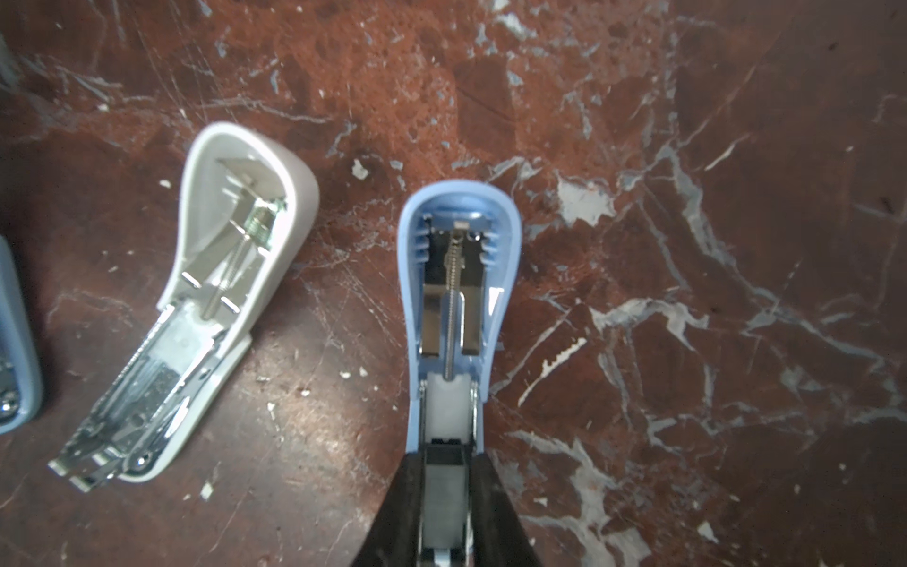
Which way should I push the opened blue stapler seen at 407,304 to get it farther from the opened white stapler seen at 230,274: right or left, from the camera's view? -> right
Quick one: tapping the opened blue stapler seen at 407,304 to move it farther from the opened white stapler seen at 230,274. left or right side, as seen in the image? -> left
